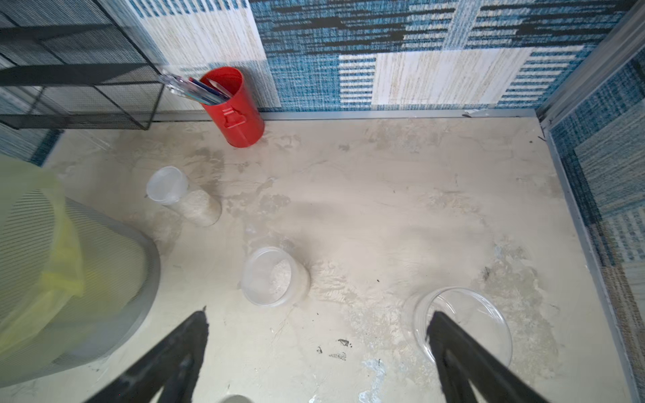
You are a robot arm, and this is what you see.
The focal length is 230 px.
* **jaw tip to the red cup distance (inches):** 16.5
